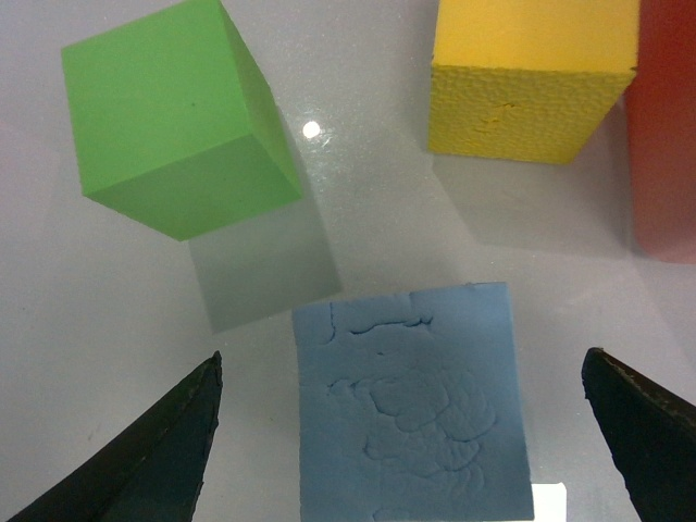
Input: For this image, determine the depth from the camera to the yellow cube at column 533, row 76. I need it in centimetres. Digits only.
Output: 13.5
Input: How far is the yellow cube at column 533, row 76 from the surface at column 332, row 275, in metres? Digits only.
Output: 0.111
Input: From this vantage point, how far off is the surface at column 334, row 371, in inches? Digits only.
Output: 4.5
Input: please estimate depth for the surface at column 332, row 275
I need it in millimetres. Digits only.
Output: 198
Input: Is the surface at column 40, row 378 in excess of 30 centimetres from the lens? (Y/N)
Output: N.
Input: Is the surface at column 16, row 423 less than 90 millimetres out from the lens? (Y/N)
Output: N.
